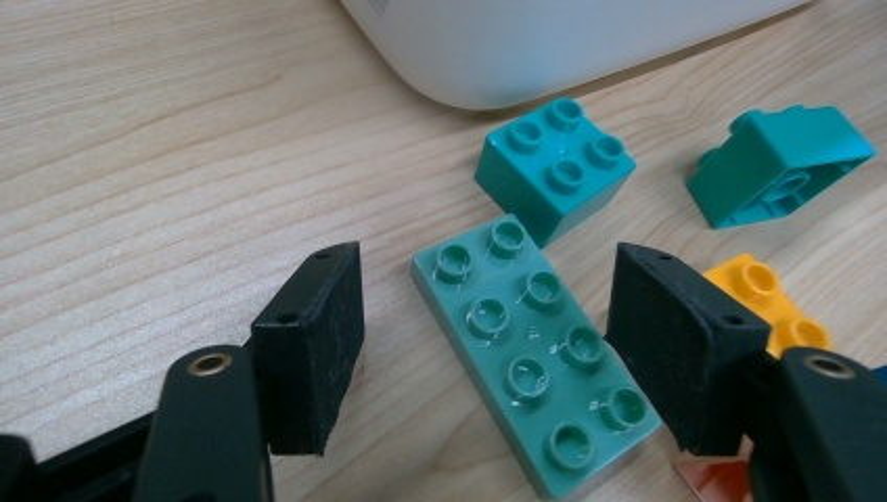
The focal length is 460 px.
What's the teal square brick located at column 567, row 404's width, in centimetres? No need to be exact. Close to 3 cm.
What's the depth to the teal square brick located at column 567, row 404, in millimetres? Roughly 101 mm.
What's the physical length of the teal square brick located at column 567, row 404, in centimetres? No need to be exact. close to 6 cm
